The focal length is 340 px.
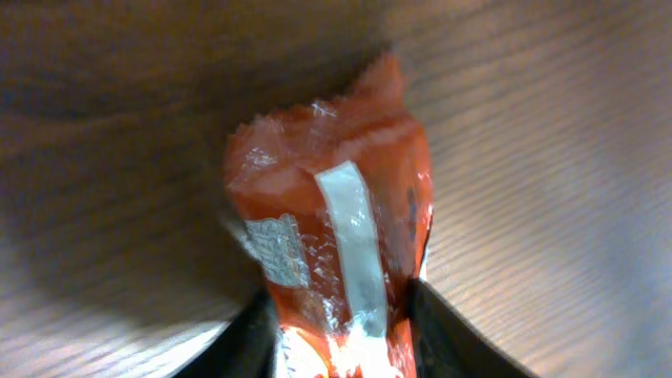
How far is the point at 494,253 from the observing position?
123 mm

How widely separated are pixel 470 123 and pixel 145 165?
8.6cm

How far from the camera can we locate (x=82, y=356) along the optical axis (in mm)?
83

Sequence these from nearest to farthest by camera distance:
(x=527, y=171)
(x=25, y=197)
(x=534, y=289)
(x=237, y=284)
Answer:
(x=25, y=197) → (x=237, y=284) → (x=527, y=171) → (x=534, y=289)

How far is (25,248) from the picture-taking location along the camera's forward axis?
7.1cm

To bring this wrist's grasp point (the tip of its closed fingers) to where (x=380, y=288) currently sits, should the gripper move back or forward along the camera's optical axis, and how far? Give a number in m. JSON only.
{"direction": "back", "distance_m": 0.017}

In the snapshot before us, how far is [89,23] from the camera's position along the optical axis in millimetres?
62

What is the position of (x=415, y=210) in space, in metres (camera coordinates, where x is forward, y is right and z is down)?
(0.082, 0.020, 0.005)

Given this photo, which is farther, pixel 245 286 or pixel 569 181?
pixel 569 181

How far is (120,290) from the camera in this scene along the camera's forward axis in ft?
0.264

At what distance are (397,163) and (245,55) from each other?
40 millimetres

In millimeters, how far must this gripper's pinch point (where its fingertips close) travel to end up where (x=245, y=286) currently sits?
25

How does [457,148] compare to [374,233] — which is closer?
[374,233]

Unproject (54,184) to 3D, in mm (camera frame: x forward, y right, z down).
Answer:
(68, -56, -1)

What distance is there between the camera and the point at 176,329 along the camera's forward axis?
8.9 cm

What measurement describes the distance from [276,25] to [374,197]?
4.2 cm

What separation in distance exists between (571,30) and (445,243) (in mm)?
74

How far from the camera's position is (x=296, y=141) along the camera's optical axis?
2.86 inches

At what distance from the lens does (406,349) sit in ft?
0.276

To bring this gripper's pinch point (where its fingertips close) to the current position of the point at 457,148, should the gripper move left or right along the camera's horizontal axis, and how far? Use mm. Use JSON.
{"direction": "right", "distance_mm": 37}

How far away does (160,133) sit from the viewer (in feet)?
0.236

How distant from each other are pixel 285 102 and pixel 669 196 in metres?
0.178

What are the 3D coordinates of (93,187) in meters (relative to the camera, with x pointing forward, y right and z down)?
(0.071, -0.050, 0.000)

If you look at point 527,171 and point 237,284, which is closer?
point 237,284

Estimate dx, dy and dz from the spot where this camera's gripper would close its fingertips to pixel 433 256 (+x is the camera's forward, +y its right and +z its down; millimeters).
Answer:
(18, 33, -12)

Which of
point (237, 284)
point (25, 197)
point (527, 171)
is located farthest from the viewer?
point (527, 171)

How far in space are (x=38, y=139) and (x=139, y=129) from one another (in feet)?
0.057
